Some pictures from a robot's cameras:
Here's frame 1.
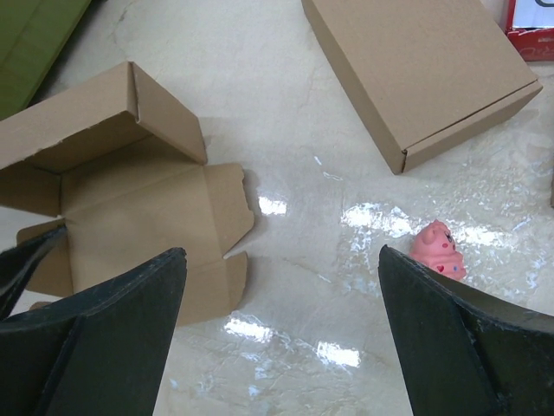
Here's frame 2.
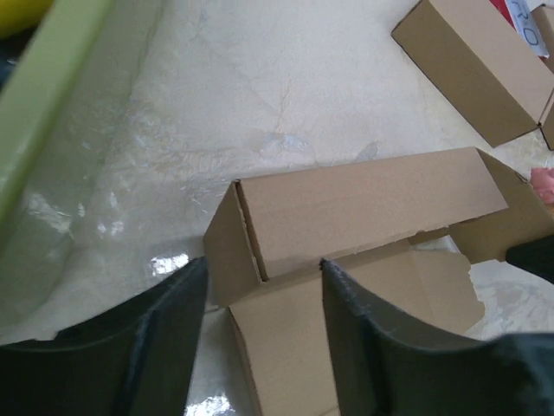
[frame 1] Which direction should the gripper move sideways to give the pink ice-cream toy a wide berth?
left

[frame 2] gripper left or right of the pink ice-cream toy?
left

